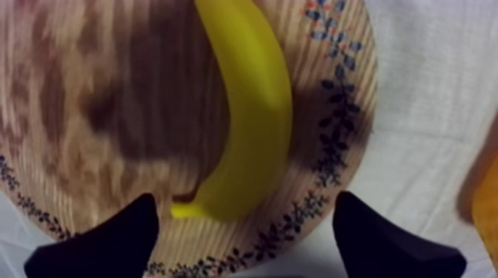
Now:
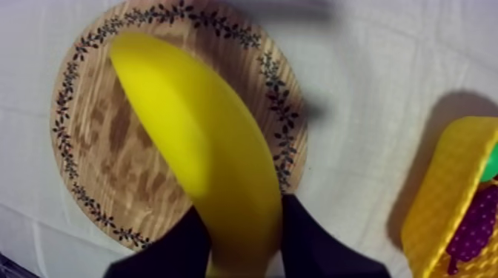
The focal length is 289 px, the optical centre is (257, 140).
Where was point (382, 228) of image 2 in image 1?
[452, 203]
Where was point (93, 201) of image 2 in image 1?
[47, 215]
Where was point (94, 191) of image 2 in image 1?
[44, 201]
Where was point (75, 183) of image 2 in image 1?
[19, 194]
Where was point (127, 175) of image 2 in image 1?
[81, 174]
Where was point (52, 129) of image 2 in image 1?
out of view
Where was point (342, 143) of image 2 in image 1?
[418, 90]
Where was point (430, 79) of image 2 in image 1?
out of view
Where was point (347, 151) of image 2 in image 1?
[425, 102]
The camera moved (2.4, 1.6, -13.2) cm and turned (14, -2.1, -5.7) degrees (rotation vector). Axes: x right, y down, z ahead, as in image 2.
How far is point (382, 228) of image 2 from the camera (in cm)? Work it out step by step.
In image 1: (452, 203)
Lens distortion: too large to triangulate
Depth: about 31.8 cm
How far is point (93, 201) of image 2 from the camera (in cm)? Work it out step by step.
In image 1: (47, 215)
Lens distortion: too large to triangulate
Depth: about 31.3 cm
